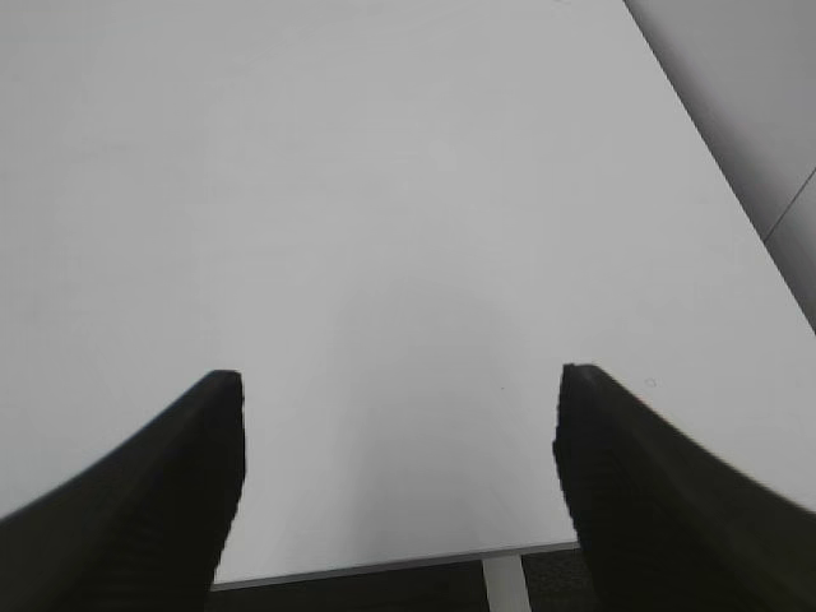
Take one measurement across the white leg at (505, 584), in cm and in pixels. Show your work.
Real size ≈ 2.1 cm
Opposite edges: (485, 588), (524, 582)
Size in the image = sqrt((524 - 485)^2 + (588 - 582)^2) = 39 px
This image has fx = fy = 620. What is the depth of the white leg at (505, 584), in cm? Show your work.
Depth = focal length * real size / size in the image = 620 * 2.1 / 39 = 33.4 cm
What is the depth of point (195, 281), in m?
0.416
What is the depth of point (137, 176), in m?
0.469
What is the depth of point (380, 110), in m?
0.525
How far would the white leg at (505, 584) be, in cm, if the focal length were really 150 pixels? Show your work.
Depth = focal length * real size / size in the image = 150 * 2.1 / 39 = 8.1 cm
